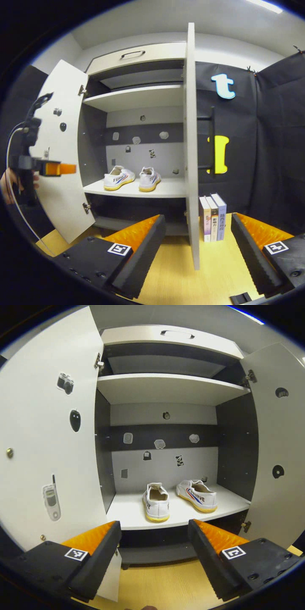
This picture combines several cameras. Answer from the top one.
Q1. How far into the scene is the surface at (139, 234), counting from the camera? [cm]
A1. 10.3 centimetres.

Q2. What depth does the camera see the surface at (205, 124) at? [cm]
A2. 85.4 centimetres.

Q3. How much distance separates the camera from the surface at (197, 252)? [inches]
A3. 7.8 inches.

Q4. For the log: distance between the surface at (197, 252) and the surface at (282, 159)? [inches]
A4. 32.7 inches.

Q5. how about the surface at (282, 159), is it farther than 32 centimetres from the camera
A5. Yes.

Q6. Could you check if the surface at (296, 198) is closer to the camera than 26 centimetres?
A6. No.

